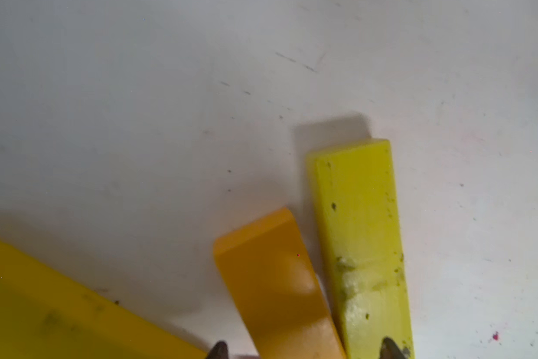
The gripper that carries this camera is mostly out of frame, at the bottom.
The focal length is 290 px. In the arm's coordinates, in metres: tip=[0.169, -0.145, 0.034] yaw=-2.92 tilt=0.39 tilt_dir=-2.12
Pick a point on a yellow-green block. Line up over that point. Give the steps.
Yellow-green block: pixel (350, 173)
Where the gripper would land: (292, 328)
Error right in the image: about 0.021 m
Error up in the image: about 0.053 m
Image right, in the arm's axes = (cos(yaw), sin(yaw)) = (cos(-2.92), sin(-2.92)) = (-0.976, -0.220)
Image up, in the arm's axes = (-sin(yaw), cos(yaw)) = (0.220, -0.976)
Move = error right * image right + error up * image up = 0.021 * (-0.976, -0.220) + 0.053 * (0.220, -0.976) = (-0.009, -0.056) m
New position = tip + move = (0.169, -0.145) + (-0.009, -0.056) = (0.160, -0.201) m
Length of the move = sqrt((-0.009)^2 + (-0.056)^2) = 0.057 m
Lined up before the move (within 0.02 m)? 0.057 >= 0.02, so no
